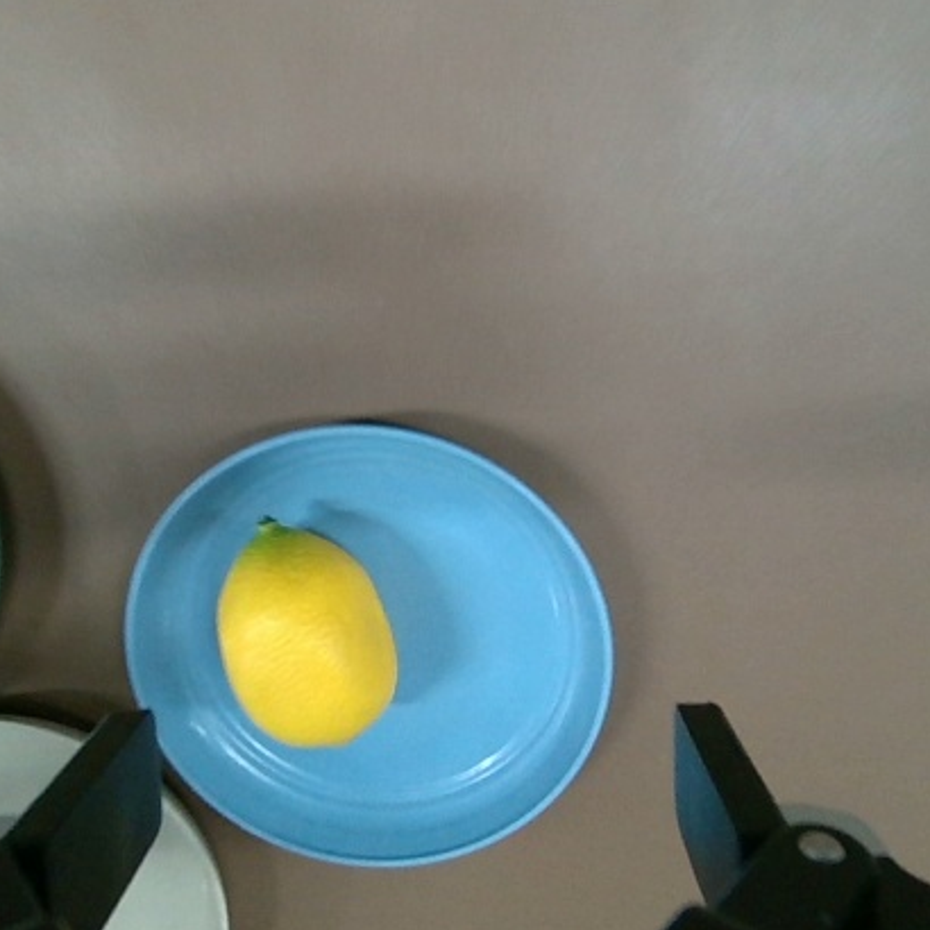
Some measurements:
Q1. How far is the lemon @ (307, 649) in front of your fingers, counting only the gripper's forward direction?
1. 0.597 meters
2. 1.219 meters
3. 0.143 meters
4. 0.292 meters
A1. 3

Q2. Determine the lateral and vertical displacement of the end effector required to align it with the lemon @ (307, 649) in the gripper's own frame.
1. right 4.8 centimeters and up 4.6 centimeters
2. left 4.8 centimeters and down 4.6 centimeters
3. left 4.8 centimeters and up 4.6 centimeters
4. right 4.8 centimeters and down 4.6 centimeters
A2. 2

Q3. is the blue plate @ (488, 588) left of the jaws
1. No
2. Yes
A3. 1

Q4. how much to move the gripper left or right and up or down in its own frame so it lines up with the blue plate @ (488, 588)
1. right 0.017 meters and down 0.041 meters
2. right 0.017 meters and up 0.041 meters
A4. 1

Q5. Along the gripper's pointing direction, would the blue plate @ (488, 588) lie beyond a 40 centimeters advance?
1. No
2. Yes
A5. 1

